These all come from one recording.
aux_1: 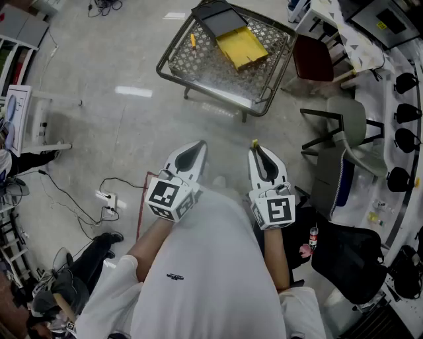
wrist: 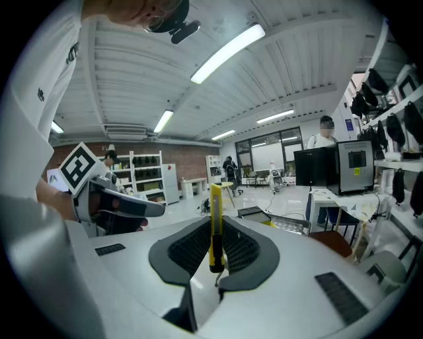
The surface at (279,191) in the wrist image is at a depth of 3.25 meters.
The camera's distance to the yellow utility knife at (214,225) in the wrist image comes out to 0.10 meters.
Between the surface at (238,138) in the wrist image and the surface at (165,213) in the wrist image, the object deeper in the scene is the surface at (238,138) in the wrist image.
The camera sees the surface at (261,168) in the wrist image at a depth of 4.85 meters.
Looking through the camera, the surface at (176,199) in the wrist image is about 3.70 meters away.
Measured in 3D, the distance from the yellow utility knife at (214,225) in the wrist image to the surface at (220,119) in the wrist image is 3.88 meters.
